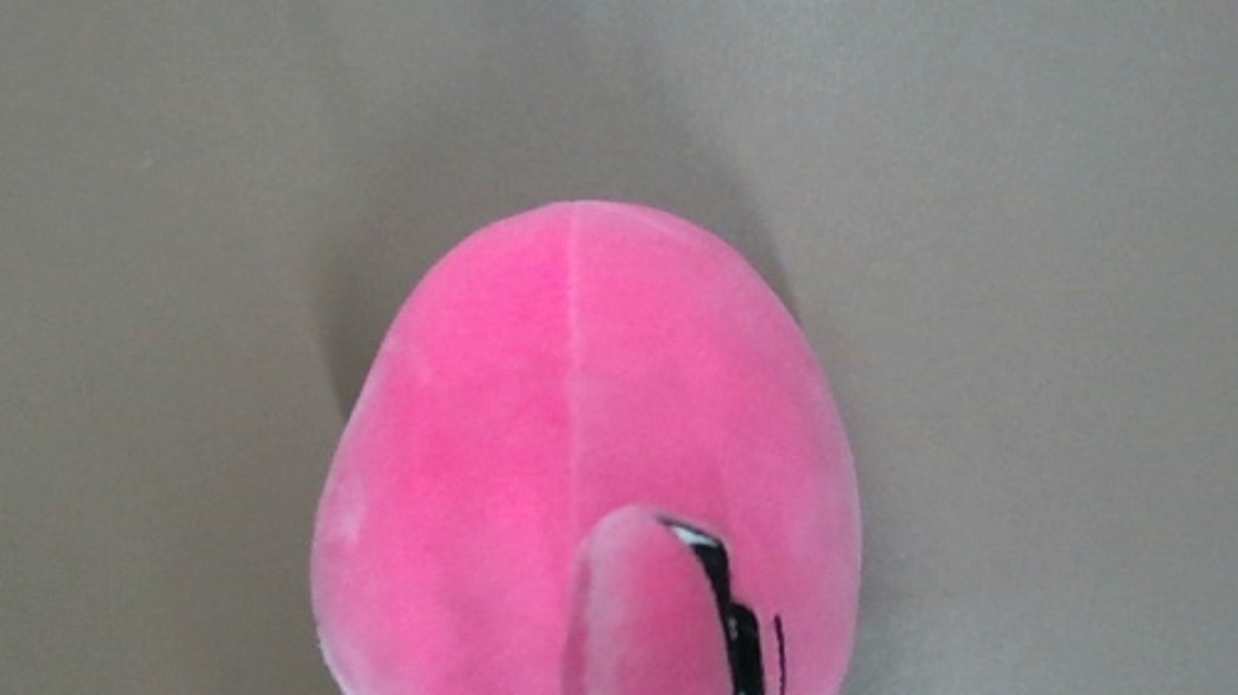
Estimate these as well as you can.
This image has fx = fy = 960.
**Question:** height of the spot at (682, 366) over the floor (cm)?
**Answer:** 10.8

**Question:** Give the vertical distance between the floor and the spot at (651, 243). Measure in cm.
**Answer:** 7.5

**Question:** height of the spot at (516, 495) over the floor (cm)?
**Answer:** 12.9

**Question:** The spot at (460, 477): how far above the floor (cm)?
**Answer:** 12.1

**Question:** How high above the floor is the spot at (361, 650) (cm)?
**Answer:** 12.1

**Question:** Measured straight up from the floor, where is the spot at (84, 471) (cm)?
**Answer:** 0.0

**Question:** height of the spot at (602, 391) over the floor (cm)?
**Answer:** 11.7

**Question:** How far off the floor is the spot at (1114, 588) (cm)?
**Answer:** 0.0

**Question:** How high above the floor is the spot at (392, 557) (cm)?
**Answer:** 12.1

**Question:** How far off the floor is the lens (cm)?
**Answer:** 30.2

